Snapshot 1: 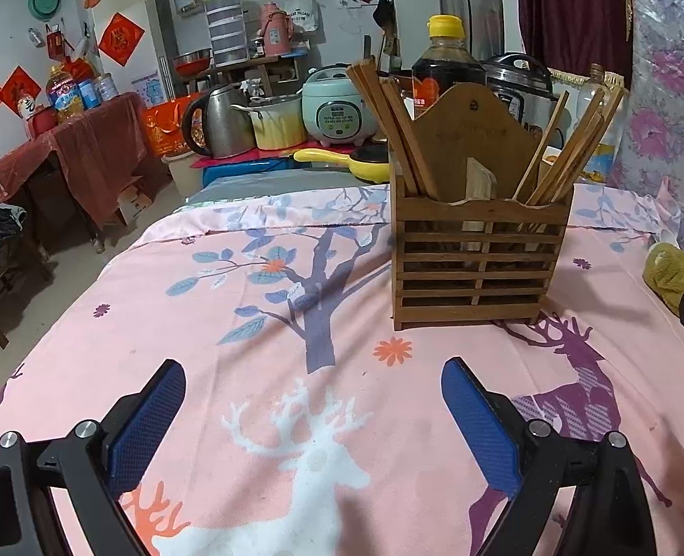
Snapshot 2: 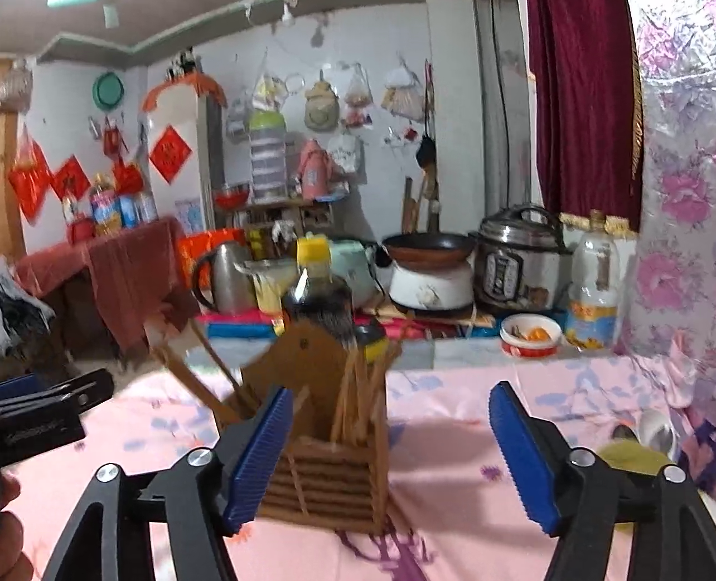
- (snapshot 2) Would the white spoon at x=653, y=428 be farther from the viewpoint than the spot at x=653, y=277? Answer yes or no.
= No.
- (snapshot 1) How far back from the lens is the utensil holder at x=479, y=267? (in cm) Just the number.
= 23.5
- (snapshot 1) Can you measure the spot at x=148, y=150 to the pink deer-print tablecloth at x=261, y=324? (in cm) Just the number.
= 195.9
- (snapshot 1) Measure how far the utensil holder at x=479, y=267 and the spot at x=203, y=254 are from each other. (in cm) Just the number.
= 33.7
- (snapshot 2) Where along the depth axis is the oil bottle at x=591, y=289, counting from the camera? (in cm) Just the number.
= 55.5
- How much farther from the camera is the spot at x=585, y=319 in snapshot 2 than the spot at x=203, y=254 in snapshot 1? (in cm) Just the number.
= 14.6
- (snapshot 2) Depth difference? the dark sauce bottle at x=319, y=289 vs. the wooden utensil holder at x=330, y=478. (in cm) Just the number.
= 6.9
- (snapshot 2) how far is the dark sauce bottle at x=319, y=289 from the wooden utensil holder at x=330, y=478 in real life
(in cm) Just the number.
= 17.4
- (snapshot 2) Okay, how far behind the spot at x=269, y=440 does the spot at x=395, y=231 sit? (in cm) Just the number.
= 233.5
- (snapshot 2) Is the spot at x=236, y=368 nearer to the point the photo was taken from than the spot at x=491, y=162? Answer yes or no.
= Yes.
